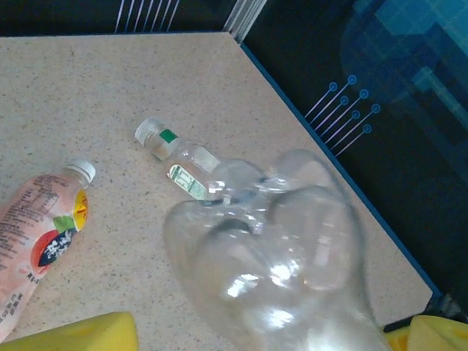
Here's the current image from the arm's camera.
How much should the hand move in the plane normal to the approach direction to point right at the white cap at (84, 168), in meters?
left 0.207; down 0.067
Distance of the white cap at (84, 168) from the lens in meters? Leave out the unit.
0.385
